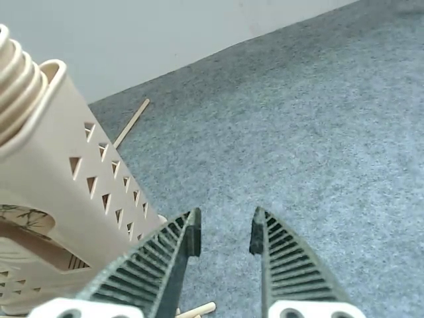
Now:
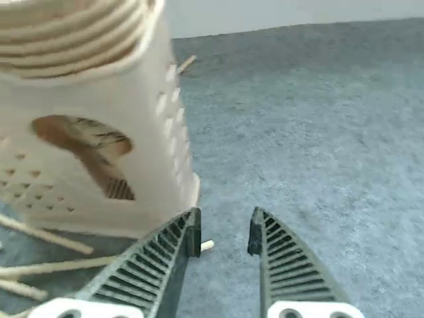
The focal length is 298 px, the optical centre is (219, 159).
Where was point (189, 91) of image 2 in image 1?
[146, 134]
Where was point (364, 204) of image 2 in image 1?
[330, 191]
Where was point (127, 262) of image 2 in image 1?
on the gripper
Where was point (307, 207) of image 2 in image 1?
[277, 212]
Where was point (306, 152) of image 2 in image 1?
[265, 159]
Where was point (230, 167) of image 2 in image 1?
[197, 194]
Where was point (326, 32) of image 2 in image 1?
[264, 42]
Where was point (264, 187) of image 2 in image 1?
[233, 205]
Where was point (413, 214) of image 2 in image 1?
[380, 188]
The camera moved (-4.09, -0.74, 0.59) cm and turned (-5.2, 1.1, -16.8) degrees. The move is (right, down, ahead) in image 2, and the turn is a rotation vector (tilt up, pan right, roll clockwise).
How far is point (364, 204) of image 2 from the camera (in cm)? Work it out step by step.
Match in image 1: (330, 191)
Lens distortion: small
Corrected for the turn = (330, 191) rotated by (5.2, -1.1, 16.8) degrees = (313, 193)
Disparity in x = 313 - 364 = -51 px
Pixels from centre = 313 - 219 = 94 px
Depth = (focal length × move right - pixels from centre × move ahead) / disparity = (298 × (-4.09) - 94 × 0.59) / (-51) = (-1218.82 - 55.46) / (-51) = -1274.28 / (-51) = 25.0 cm
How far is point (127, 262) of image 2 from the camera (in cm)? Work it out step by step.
Match in image 1: it moves with the camera, so can't triangulate
Depth by eye ≈ 9.3 cm
